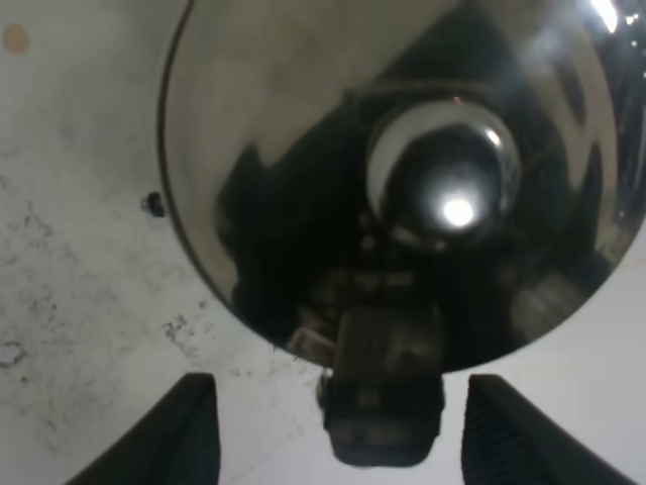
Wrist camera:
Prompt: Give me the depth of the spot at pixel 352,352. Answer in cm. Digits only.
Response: 9.0

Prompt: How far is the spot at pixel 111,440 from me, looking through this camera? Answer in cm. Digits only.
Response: 20.6

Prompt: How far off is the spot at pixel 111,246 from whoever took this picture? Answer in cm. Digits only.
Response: 18.5

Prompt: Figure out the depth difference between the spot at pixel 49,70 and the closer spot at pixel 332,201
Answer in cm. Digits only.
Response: 8.5

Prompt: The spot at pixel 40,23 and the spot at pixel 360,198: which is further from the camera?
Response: spot at pixel 40,23

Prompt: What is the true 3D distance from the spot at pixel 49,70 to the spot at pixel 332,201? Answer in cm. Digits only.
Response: 12.2

